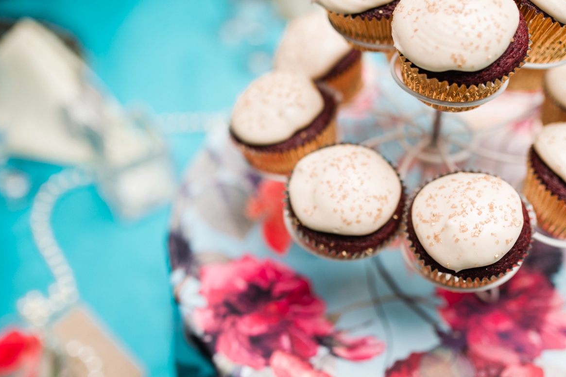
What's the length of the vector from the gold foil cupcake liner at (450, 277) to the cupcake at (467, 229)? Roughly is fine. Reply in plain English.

Roughly 0.03 m in a straight line.

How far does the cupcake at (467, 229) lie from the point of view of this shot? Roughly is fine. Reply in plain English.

Depth: 0.35 m.

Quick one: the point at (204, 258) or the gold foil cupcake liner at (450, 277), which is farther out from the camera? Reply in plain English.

I'd go with the point at (204, 258).

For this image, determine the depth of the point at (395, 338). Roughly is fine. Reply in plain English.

Depth: 0.42 m.

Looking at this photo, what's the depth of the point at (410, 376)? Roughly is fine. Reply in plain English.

About 0.40 m from the camera.

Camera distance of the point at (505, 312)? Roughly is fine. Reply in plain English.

Looks like 0.44 m.

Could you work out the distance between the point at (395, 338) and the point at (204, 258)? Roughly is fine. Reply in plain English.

roughly 0.14 m

